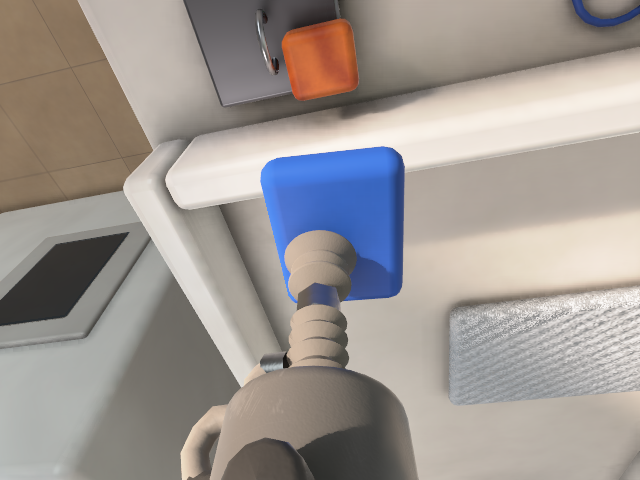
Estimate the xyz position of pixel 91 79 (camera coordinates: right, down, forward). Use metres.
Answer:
(-0.762, -0.535, 1.205)

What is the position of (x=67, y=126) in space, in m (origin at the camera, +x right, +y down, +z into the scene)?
(-0.911, -0.409, 1.304)

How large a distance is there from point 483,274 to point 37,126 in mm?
1557

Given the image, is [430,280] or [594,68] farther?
[430,280]

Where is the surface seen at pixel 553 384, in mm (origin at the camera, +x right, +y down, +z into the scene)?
(373, 231, 578)

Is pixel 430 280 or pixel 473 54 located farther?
pixel 430 280

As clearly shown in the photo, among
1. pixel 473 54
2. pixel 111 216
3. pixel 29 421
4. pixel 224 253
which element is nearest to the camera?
pixel 473 54

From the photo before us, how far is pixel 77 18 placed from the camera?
1100 millimetres

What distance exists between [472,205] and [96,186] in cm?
150.0

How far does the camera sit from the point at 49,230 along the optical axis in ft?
4.173

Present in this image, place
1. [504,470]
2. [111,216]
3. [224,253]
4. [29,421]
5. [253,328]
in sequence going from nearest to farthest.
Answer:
1. [224,253]
2. [253,328]
3. [29,421]
4. [504,470]
5. [111,216]

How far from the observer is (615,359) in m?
0.536

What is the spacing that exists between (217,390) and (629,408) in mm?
984

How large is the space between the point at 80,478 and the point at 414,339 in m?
0.586

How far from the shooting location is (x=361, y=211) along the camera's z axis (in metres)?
0.113

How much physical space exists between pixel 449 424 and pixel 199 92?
731mm

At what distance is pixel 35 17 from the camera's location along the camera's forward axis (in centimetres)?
110.1

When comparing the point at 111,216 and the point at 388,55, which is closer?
the point at 388,55

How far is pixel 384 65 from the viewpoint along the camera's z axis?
1.076 feet

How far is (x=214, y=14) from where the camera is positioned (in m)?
0.288

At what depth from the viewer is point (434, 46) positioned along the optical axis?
1.043 feet

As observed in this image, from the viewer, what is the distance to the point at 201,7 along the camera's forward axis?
28.5cm

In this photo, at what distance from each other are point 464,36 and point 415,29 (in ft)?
0.142
